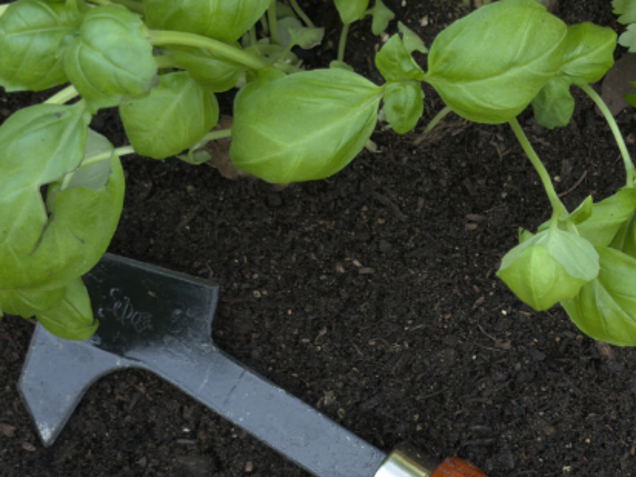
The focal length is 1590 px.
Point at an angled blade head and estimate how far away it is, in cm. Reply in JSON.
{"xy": [185, 362], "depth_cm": 41.1}
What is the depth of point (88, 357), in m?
0.416
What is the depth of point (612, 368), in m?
0.430
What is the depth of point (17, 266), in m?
0.329
